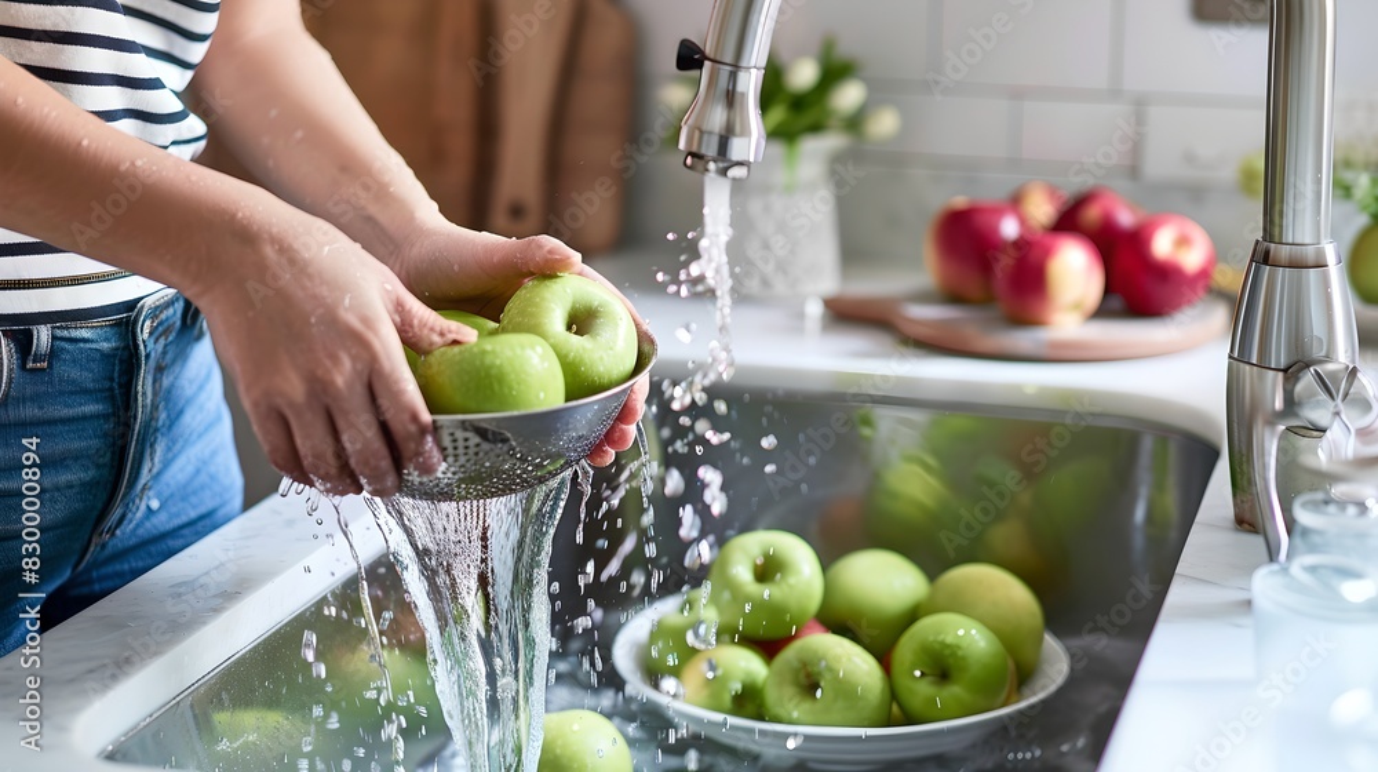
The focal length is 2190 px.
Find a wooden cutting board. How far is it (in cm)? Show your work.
Location: (1038, 339)
Edges: (828, 309), (1222, 334)
Size in the image = sqrt((1222 - 828)^2 + (334 - 309)^2) = 395 px
True size: about 30.4 cm
Depth = focal length * true size / size in the image = 2190 * 30.4 / 395 = 168.5 cm
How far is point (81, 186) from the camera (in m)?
1.032
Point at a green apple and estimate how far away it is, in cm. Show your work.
Location: (492, 375)
Edges: (416, 381), (561, 372)
Size in the image = sqrt((561 - 416)^2 + (381 - 372)^2) = 145 px
True size: about 7.0 cm
Depth = focal length * true size / size in the image = 2190 * 7.0 / 145 = 105.7 cm
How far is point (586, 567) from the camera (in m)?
1.518
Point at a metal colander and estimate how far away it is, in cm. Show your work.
Location: (520, 441)
Edges: (398, 494), (655, 359)
Size in the image = sqrt((655 - 398)^2 + (494 - 359)^2) = 290 px
True size: about 14.1 cm
Depth = focal length * true size / size in the image = 2190 * 14.1 / 290 = 106.5 cm
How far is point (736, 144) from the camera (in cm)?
110.4
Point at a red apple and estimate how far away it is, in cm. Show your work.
Location: (1163, 265)
Edges: (1123, 297), (1205, 230)
Size in the image = sqrt((1205 - 1123)^2 + (297 - 230)^2) = 106 px
True size: about 8.2 cm
Depth = focal length * true size / size in the image = 2190 * 8.2 / 106 = 169.4 cm
